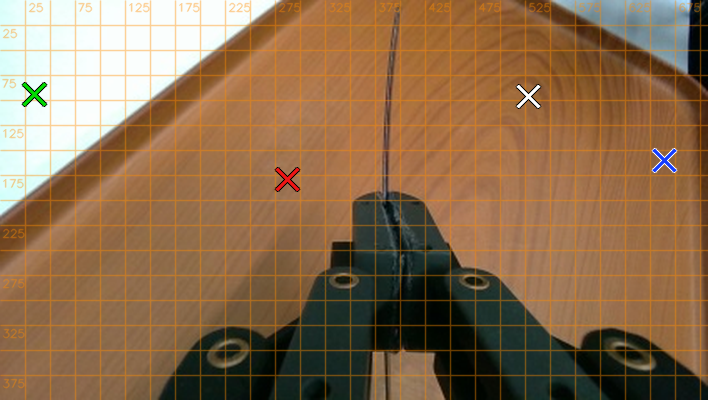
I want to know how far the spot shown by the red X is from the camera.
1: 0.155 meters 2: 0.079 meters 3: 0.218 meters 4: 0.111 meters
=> 1
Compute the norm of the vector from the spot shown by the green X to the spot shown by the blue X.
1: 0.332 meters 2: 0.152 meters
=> 1
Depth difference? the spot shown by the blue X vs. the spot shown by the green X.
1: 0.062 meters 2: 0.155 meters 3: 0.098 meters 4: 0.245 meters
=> 1
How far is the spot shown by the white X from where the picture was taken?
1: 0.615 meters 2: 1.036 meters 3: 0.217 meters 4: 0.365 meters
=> 3
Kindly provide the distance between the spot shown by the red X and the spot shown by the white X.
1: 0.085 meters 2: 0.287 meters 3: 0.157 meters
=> 3
